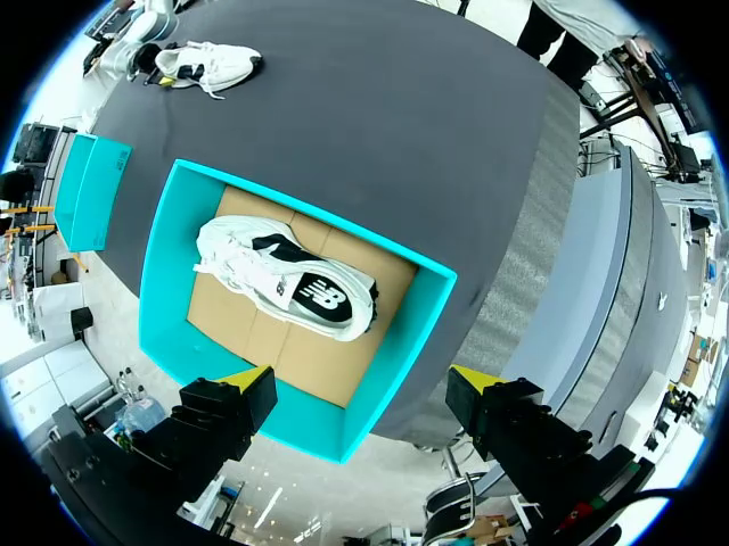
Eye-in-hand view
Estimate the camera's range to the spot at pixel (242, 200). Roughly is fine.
14 in
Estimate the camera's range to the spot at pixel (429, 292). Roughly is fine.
10 in
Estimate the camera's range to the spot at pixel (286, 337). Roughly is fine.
15 in
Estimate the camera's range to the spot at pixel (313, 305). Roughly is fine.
13 in
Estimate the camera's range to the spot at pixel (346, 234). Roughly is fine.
14 in
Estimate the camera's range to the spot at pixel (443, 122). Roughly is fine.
13 in
